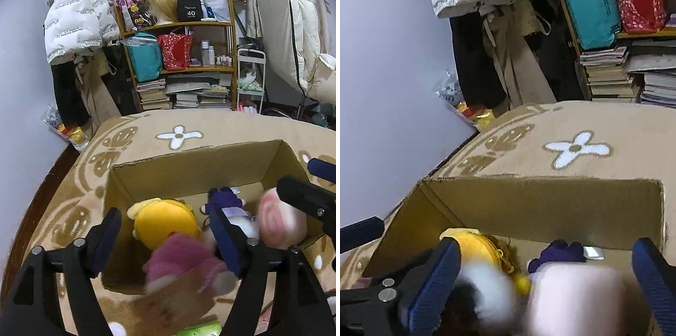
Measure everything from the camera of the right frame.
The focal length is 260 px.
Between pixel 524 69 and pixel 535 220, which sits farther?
pixel 524 69

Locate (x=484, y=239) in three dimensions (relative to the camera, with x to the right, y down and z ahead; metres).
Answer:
(-0.026, 0.072, 0.261)

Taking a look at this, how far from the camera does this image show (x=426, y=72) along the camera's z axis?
1.167 meters

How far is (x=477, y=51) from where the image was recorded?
1007 mm

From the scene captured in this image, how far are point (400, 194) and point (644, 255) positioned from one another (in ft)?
4.231

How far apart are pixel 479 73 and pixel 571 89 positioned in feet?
1.416

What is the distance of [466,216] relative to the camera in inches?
11.96

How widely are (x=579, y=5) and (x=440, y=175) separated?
0.773m

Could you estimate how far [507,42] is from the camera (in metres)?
1.026

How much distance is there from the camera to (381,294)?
71mm

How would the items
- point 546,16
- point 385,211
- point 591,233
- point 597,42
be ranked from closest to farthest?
point 591,233
point 597,42
point 546,16
point 385,211

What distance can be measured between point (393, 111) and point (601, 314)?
3.929ft

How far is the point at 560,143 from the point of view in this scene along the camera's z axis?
42.7 cm

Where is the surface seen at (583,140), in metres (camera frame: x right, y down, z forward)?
(0.121, -0.045, 0.409)

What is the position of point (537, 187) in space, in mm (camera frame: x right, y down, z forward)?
(23, 16, 210)

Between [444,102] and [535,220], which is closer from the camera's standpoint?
[535,220]

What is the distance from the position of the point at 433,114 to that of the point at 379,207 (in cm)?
52.4

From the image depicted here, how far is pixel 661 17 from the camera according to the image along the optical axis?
717mm

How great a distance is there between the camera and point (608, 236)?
0.222 metres

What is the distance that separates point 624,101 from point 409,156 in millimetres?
1027

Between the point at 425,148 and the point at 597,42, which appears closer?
the point at 597,42

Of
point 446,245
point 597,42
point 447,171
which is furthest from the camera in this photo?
point 597,42

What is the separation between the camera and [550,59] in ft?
3.623
